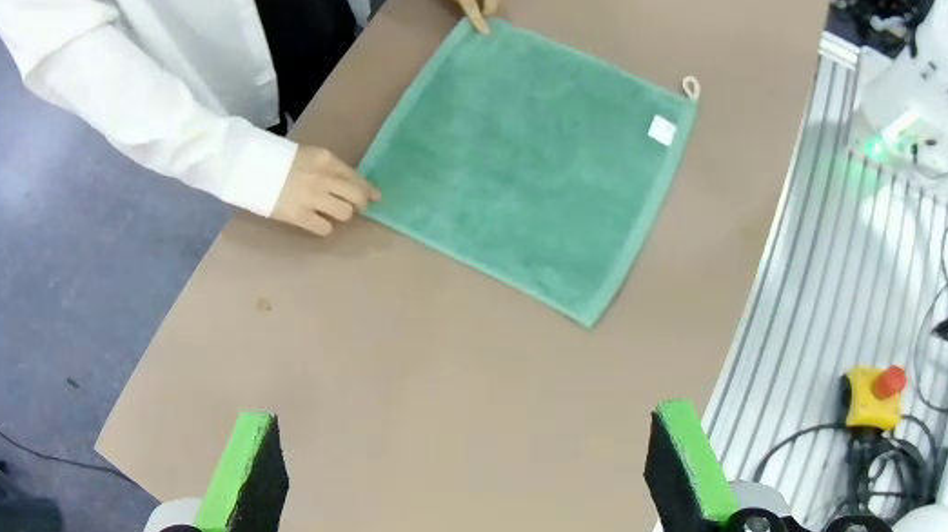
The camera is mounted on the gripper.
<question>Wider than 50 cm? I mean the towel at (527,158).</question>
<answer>No.</answer>
